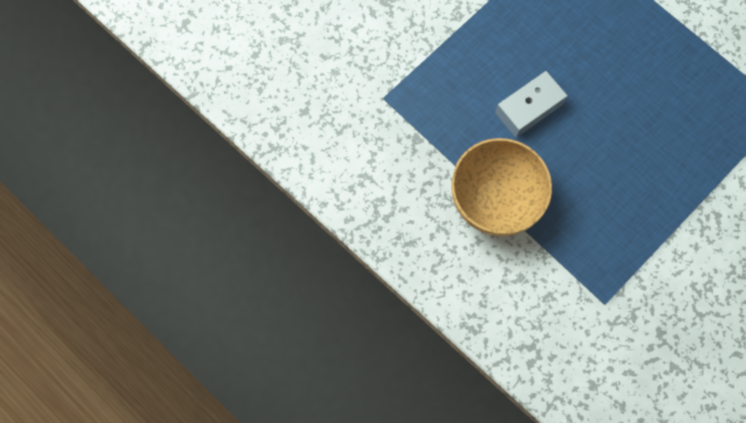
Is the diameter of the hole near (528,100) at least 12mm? nope
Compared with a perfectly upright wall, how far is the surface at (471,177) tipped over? 48 degrees
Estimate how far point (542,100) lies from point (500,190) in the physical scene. 108mm
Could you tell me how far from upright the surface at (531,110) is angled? 90 degrees
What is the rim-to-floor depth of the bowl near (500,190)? 46mm
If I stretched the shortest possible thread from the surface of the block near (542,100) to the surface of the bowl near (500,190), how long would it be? 27mm
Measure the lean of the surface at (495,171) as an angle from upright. 54 degrees
